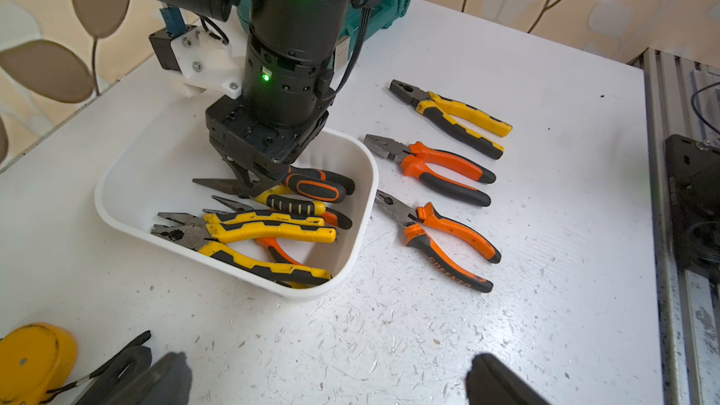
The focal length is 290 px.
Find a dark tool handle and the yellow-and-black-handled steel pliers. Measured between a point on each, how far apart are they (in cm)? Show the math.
Dark tool handle: pixel (419, 240), depth ≈ 29.9 cm
Yellow-and-black-handled steel pliers: pixel (437, 108), depth ≈ 39.5 cm
Offset in the image plane ≈ 16.4 cm
Depth offset = 39.5 − 29.9 = 9.6 cm
Straight-line distance = √(offset in the image plane² + depth offset²) = √(16.4² + 9.6²) = 19.0 cm
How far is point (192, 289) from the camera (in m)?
0.285
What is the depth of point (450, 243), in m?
0.319
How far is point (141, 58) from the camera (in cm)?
46.7
